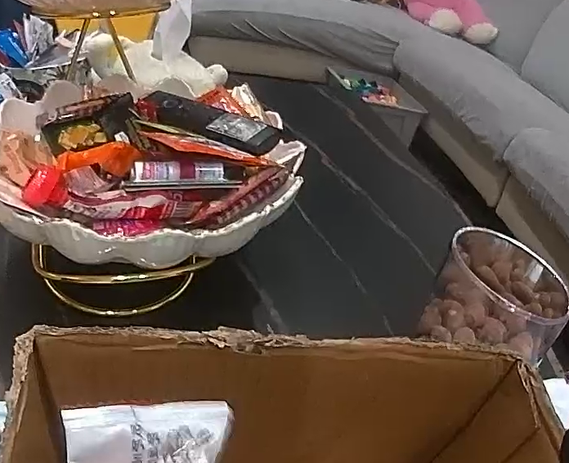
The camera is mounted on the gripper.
> camera to pixel <434, 146> distance pls
179.4 cm
> Estimate the camera's range to pixel <472, 87>.
138.1 cm
> Estimate, in the real 3D scene, the distance from pixel <81, 117> to pixel <523, 47>.
202.9 cm
> Does pixel <81, 117> appear closer to the camera than pixel <523, 47> in this picture?
Yes
> Which is closer to the camera if you compare pixel <84, 348> and pixel <340, 291>?
Pixel <84, 348>
> distance camera pixel <416, 182>
72.0 cm
> need distance pixel <416, 182> to pixel <340, 291>
30.9 cm
